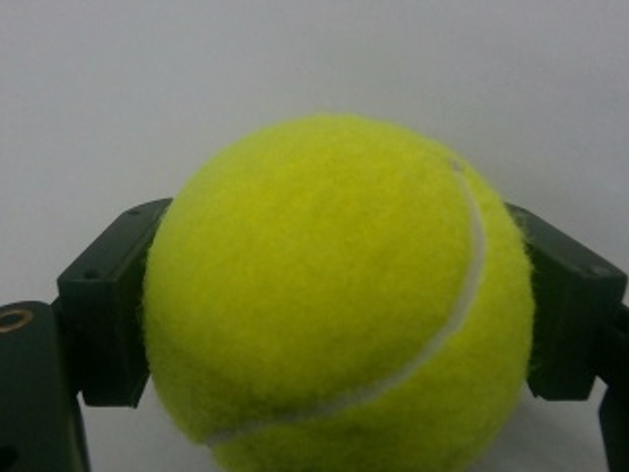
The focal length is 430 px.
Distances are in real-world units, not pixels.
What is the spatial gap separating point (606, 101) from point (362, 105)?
7.1 centimetres

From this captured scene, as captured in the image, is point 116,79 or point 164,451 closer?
point 164,451

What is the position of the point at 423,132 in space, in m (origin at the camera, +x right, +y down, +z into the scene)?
(0.034, -0.032, 0.134)

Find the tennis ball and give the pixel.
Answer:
(337,295)

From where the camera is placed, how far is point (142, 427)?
0.117 m

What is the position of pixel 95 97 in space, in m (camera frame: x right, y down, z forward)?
(-0.082, -0.052, 0.155)

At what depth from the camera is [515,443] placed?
0.350ft

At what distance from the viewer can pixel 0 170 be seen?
0.150 m

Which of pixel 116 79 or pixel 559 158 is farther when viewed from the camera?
pixel 116 79

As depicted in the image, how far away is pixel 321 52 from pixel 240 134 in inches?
1.61

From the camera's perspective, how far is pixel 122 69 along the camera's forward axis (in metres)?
0.157

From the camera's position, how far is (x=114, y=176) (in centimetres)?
14.3

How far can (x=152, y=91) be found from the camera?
0.153 metres

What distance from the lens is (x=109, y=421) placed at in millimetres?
118

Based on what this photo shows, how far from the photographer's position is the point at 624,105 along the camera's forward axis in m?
0.129

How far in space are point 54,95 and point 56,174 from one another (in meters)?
0.035

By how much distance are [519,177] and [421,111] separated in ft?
0.117
